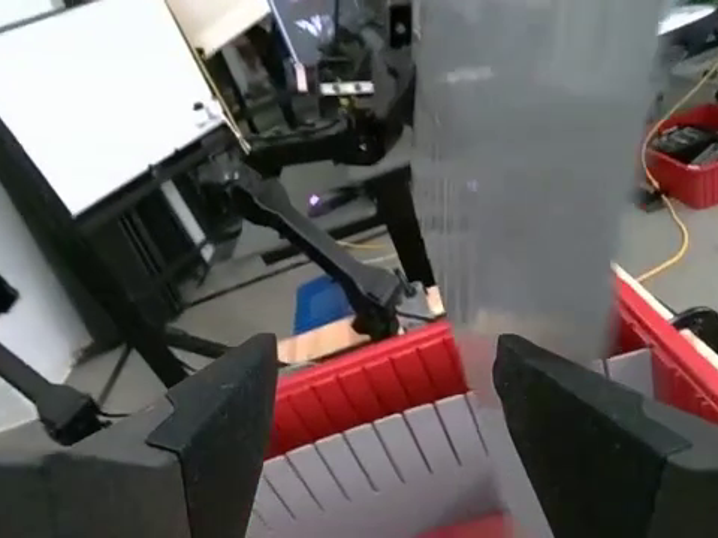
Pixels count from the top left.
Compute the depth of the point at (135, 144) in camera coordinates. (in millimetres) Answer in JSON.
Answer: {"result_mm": 2504}
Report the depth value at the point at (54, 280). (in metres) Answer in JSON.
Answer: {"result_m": 2.815}
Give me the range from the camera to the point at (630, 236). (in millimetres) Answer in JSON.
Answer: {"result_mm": 2091}
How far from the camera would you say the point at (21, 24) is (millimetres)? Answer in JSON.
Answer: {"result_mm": 2053}
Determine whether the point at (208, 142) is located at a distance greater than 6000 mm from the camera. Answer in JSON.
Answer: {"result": false}
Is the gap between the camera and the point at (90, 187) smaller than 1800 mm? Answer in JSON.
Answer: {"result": false}
